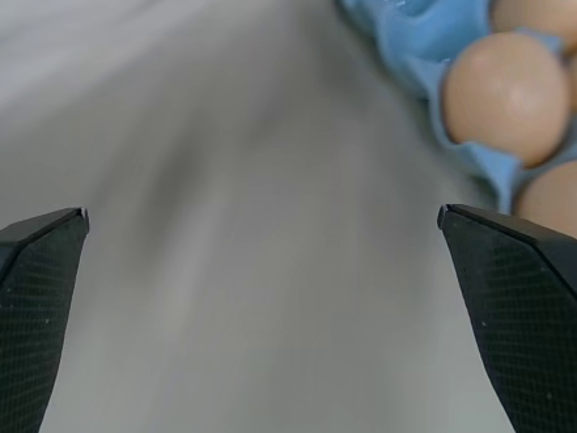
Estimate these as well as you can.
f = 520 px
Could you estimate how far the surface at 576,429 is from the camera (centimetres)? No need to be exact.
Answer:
7
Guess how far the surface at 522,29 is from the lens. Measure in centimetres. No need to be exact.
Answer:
21
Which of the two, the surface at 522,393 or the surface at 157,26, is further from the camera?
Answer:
surface at 157,26
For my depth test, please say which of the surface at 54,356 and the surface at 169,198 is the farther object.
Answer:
surface at 169,198
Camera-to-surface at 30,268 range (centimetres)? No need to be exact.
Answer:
7
